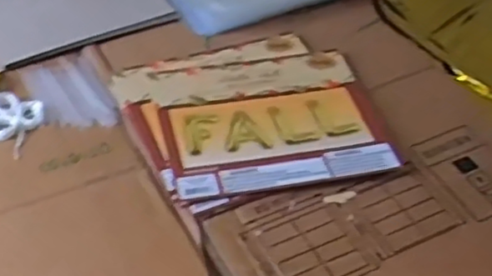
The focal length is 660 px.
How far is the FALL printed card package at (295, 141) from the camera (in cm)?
57.8
